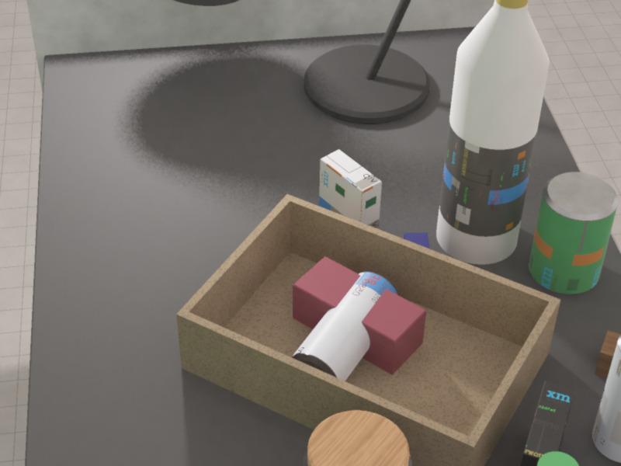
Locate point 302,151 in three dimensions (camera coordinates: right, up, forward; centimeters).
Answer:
(-1.0, 9.6, 138.3)

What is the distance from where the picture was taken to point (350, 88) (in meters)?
1.448

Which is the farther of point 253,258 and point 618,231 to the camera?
point 618,231

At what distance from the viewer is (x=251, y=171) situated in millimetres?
1355

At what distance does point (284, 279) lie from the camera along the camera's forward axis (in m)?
1.218

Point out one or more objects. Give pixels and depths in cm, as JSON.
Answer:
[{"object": "box", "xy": [349, 189], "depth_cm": 121.8}]

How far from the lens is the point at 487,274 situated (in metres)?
1.124

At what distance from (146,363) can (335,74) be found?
507 millimetres

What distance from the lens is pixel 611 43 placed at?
267.1cm

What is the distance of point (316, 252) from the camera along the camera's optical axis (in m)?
1.227

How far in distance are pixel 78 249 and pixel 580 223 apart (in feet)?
1.724

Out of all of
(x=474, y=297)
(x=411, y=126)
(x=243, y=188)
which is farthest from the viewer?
(x=411, y=126)

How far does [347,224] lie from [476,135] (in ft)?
0.513

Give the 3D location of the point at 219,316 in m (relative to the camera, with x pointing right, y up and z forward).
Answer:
(-0.090, -0.082, 1.146)

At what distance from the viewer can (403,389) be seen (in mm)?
1110

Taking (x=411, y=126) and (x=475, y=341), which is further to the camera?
(x=411, y=126)

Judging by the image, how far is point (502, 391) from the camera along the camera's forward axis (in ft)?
3.333

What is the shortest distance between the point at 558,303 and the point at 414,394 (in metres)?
0.161
